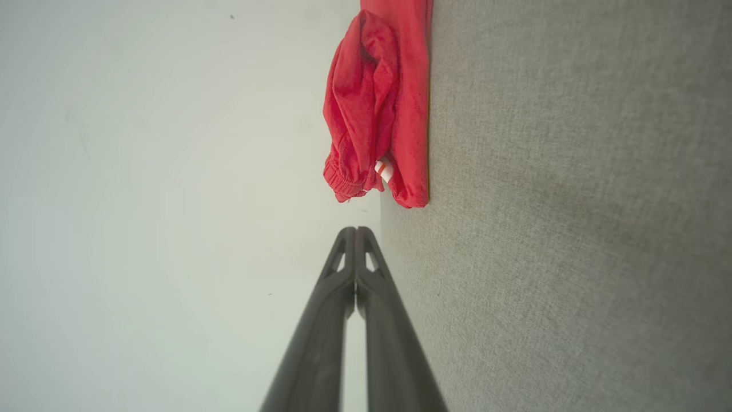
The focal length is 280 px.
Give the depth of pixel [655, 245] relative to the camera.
8.1 centimetres.
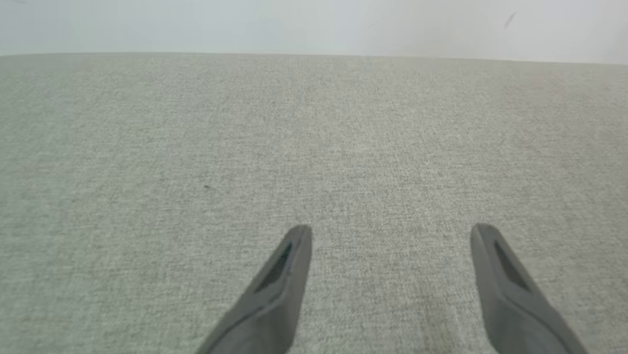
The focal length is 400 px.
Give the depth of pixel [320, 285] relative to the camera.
13.1 centimetres.
